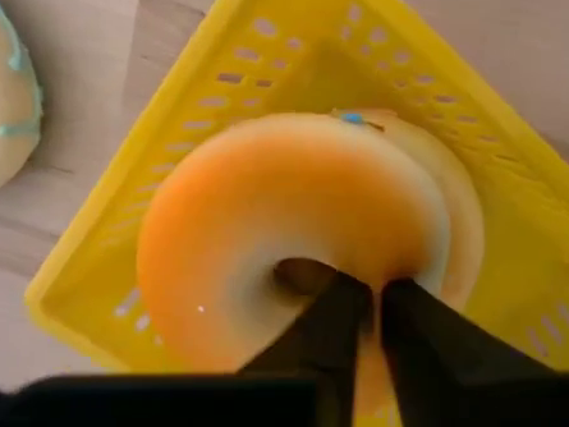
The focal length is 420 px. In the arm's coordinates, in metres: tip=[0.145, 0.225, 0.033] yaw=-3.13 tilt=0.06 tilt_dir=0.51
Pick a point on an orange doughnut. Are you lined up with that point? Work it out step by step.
Orange doughnut: at (298, 232)
Going straight down, the gripper lands at: (370, 214)
Gap right in the image ≈ -0.018 m
Gap up in the image ≈ 0.020 m (measured parallel to the ground, though from here the point appears below the landing spot)
Image right, in the arm's axes = (cos(yaw), sin(yaw)) = (cos(-3.13), sin(-3.13)) = (-1.000, -0.012)
Image up, in the arm's axes = (-sin(yaw), cos(yaw)) = (0.012, -1.000)
Move = gap right × image right + gap up × image up = -0.018 × (-1.000, -0.012) + 0.020 × (0.012, -1.000) = (0.018, -0.020) m
Target = tip + move = (0.145, 0.225) + (0.018, -0.020) = (0.163, 0.205) m
Length of the move = √(0.018² + (-0.020)²) = 0.027 m
Lined up (within 0.02 m)? 0.027 ≥ 0.02, so no
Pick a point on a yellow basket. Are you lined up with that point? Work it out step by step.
Yellow basket: at (541, 256)
Going straight down, the gripper lands at: (370, 214)
Gap right in the image ≈ 0.063 m
Gap up in the image ≈ -0.013 m
Image right, in the arm's axes = (cos(yaw), sin(yaw)) = (cos(-3.13), sin(-3.13)) = (-1.000, -0.012)
Image up, in the arm's axes = (-sin(yaw), cos(yaw)) = (0.012, -1.000)
Move = gap right × image right + gap up × image up = 0.063 × (-1.000, -0.012) + (-0.013) × (0.012, -1.000) = (-0.063, 0.012) m
Target = tip + move = (0.145, 0.225) + (-0.063, 0.012) = (0.082, 0.237) m
Length of the move = √((-0.063)² + 0.012²) = 0.064 m
Lined up (within 0.02 m)? 0.064 ≥ 0.02, so no
